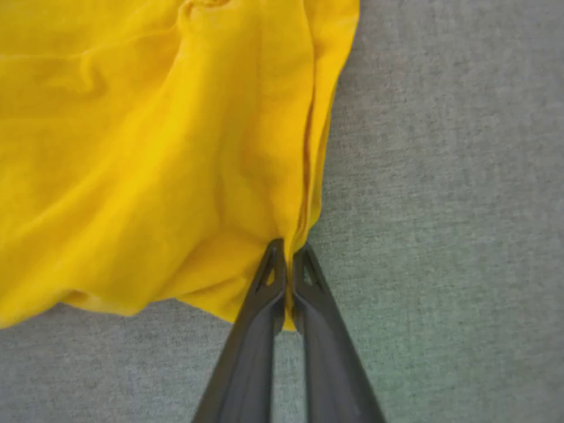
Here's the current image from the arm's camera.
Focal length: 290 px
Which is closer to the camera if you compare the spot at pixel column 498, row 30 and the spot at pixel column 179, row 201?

The spot at pixel column 179, row 201.

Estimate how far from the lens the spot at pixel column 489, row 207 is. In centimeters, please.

9.8 cm.

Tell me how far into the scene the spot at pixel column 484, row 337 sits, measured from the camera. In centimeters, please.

9.8 cm.

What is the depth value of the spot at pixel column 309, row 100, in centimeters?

9.2 cm.

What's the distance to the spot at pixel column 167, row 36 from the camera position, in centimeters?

9.5 cm.

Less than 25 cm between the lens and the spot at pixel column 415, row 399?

Yep.

